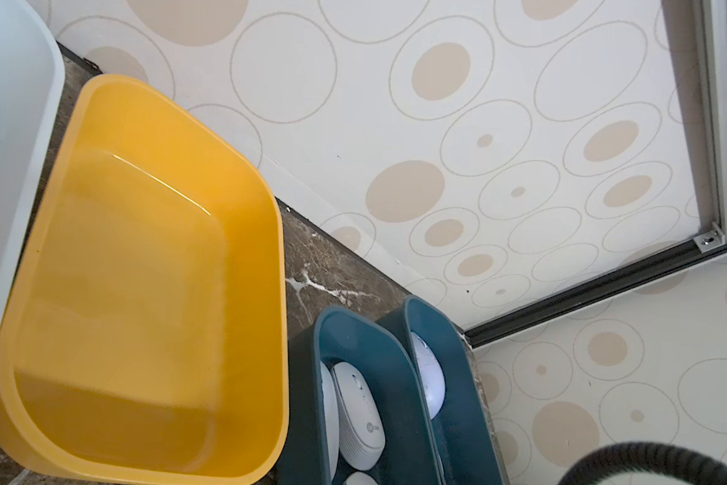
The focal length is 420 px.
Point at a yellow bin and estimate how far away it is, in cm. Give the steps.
Pixel: (139, 376)
Edges: (21, 262), (285, 316)
Apparent size = √((285 − 21)² + (316 − 262)²) = 269 px
True size ≈ 16.4 cm
Depth = focal length × true size ÷ apparent size = 420 × 16.4 ÷ 269 = 25.6 cm
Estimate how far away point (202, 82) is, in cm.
40.5
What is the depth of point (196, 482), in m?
0.207
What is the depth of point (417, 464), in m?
0.402
